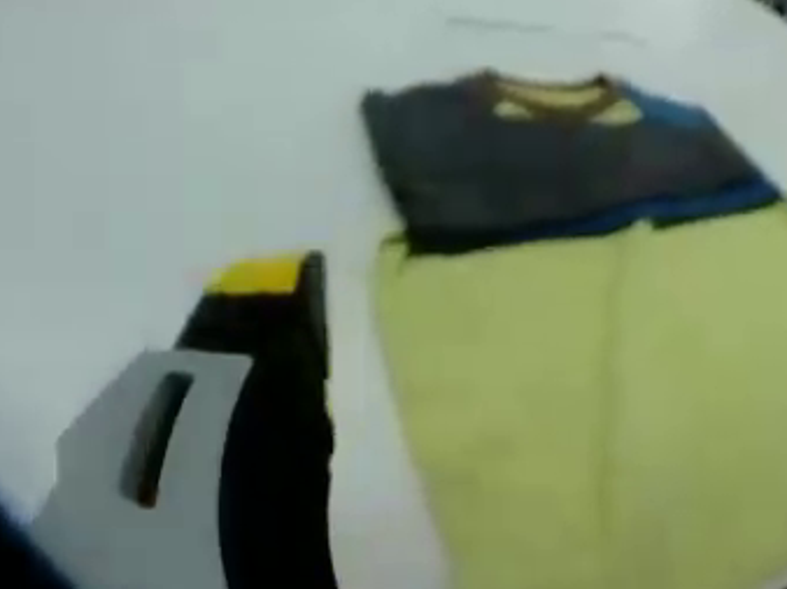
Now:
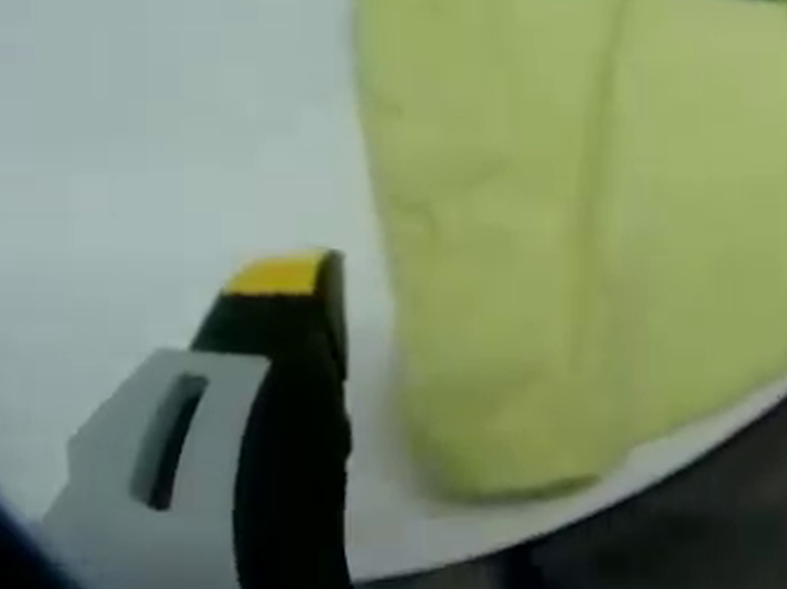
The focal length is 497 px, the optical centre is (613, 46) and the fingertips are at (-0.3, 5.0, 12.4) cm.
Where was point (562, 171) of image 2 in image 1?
[577, 437]
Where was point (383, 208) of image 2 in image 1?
[425, 483]
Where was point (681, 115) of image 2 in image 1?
[683, 359]
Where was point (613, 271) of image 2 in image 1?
[631, 518]
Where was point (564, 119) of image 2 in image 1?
[574, 388]
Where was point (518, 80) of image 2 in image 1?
[528, 356]
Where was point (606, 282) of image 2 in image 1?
[626, 528]
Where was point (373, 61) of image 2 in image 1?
[397, 352]
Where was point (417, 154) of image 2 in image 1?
[447, 437]
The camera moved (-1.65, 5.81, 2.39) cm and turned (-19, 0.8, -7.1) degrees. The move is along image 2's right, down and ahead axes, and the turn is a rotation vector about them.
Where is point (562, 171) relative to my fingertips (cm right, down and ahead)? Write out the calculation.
Match in image 1: (577, 437)
Lens distortion: too large to triangulate
Depth ≈ 20.0 cm
Right of the camera = (x − centre x) × depth / focal length = (562 − 613) × 20.0 / 497 = -2.1 cm
Down from the camera = (y − centre y) × depth / focal length = (171 − 46) × 20.0 / 497 = 5.0 cm
Offset = (right, down, depth) − fingertips = (-2.1, 5.0, 20.0) − (-0.3, 5.0, 12.4) = (-1.8, 0.0, 7.6) cm
If I closed now, would that point be between the fingertips? no
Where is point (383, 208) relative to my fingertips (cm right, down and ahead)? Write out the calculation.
Match in image 1: (425, 483)
Lens distortion: too large to triangulate
Depth ≈ 15.7 cm
Right of the camera ≈ -8.3 cm
Down from the camera ≈ 5.8 cm
Offset = (right, down, depth) − fingertips = (-8.3, 5.8, 15.7) − (-0.3, 5.0, 12.4) = (-8.0, 0.8, 3.3) cm
If I closed now, would that point be between the fingertips? no
